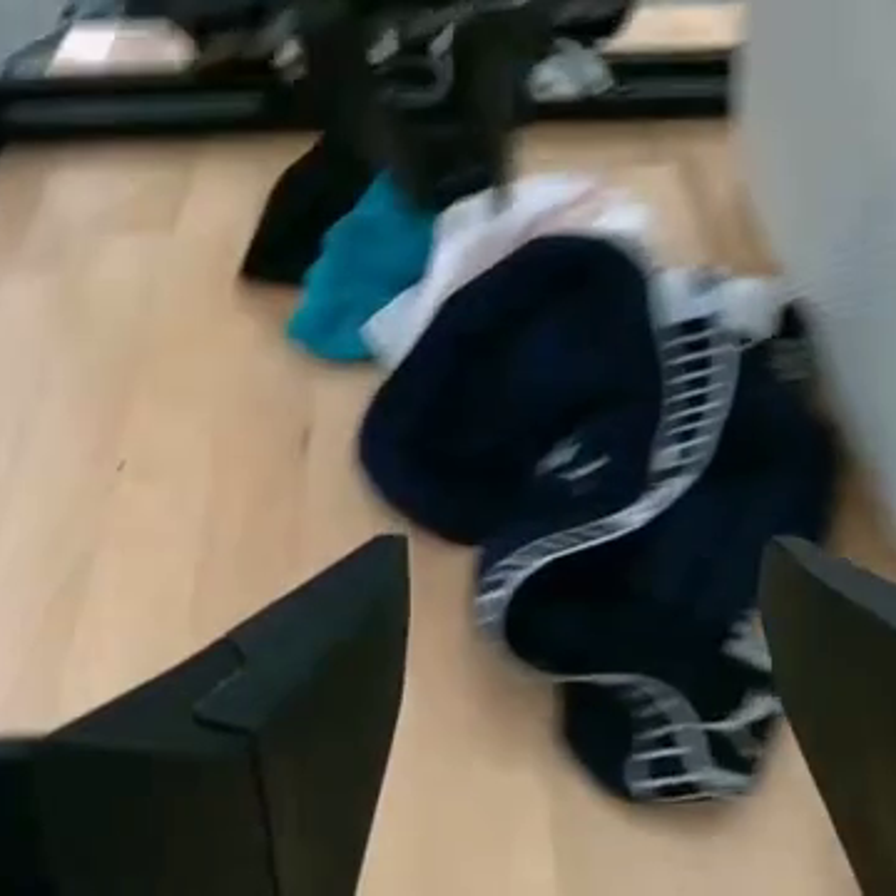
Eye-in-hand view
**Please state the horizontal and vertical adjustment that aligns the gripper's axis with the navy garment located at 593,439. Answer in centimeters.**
You'd move 3 cm right and 7 cm down.

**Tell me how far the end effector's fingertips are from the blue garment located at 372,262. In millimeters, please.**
The gap is 380 mm.

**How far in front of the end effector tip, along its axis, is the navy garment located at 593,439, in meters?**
Approx. 0.24 m.

